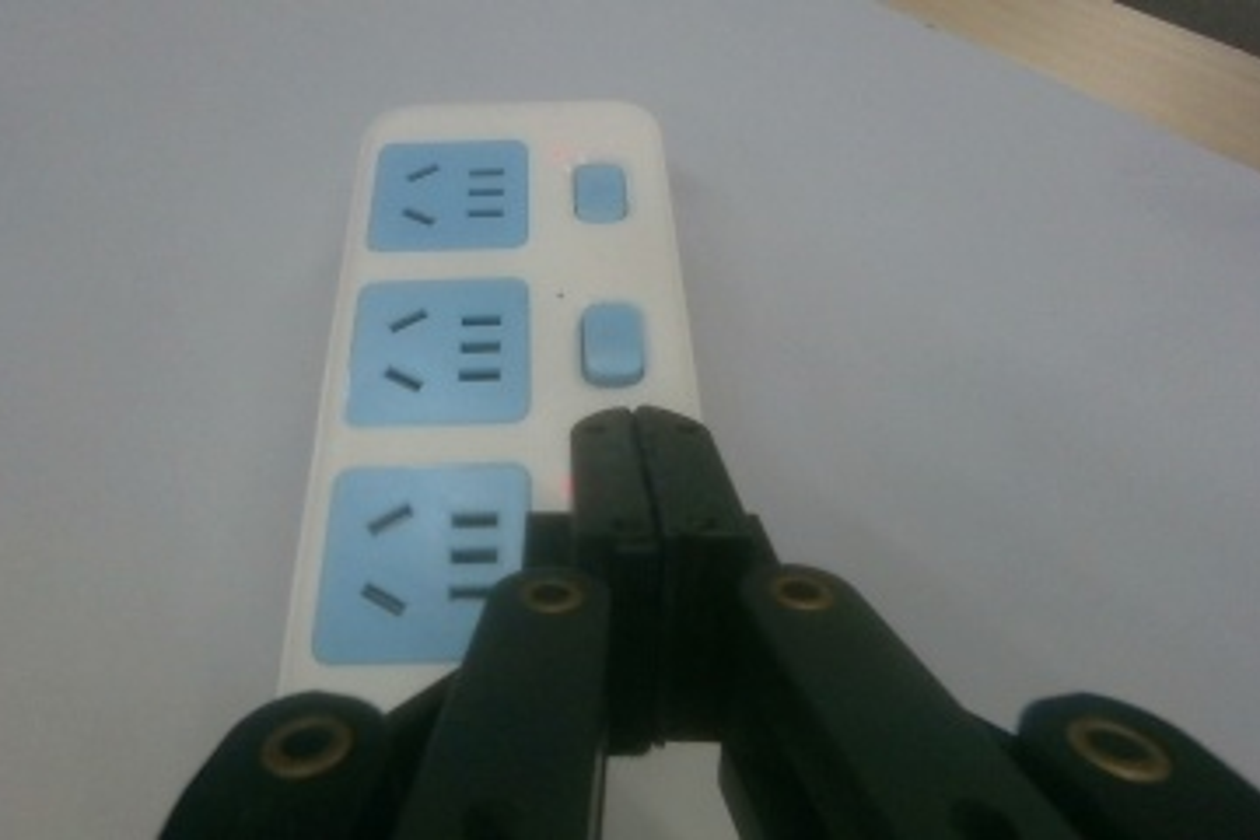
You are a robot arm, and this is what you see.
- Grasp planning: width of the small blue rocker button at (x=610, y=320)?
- 11 millimeters
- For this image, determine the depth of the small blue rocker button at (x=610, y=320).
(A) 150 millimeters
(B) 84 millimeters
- (A) 150 millimeters
